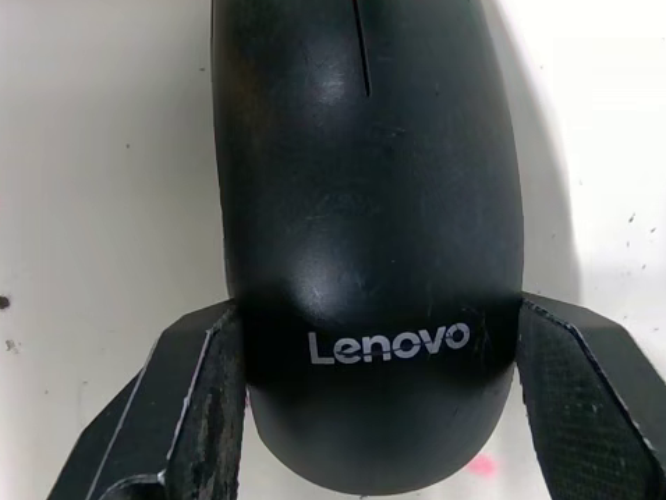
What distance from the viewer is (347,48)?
0.307ft

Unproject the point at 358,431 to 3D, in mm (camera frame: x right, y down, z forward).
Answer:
(4, 29, 86)

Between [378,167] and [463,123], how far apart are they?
0.019 metres

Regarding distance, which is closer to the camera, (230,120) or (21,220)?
(230,120)

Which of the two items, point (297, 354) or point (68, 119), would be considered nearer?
point (297, 354)

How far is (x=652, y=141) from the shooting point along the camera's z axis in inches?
4.83

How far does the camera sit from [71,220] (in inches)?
4.74

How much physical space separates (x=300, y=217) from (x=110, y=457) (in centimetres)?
4.6

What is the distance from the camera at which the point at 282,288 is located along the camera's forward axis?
0.087 metres

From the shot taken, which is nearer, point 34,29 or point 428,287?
point 428,287

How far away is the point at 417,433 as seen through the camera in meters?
0.087

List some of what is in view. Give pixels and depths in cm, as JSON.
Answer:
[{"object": "mouse cover", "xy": [364, 213], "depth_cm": 8.7}]

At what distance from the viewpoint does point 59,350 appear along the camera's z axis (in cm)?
11.7

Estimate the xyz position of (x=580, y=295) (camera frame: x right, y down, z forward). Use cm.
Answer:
(5.4, 1.0, 11.9)

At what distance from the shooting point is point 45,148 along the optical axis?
0.123m

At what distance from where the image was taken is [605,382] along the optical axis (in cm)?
6.5

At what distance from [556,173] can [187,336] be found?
0.089 m

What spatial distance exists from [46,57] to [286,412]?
0.100 meters
